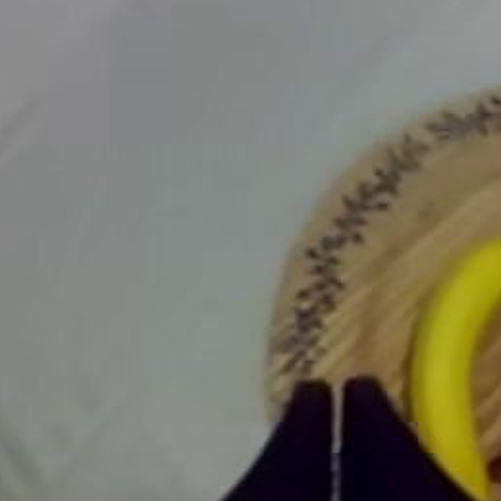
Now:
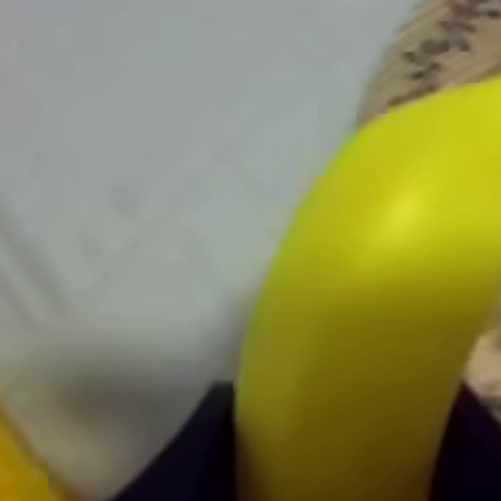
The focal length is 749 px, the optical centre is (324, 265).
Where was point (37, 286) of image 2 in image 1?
[16, 468]
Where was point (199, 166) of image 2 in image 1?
[141, 362]
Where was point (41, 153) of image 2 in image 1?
[11, 355]
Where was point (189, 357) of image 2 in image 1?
out of view
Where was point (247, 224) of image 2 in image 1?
[185, 409]
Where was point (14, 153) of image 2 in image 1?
out of view
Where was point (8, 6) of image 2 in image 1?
out of view
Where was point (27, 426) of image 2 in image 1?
out of view
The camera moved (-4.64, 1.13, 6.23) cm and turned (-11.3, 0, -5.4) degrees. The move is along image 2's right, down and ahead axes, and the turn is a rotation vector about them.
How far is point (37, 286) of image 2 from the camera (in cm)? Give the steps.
Same point in image 1: (16, 468)
Lens distortion: too large to triangulate
Depth ≈ 38.3 cm
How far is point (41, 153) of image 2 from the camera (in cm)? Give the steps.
Same point in image 1: (11, 355)
Lens distortion: too large to triangulate
Depth ≈ 38.7 cm
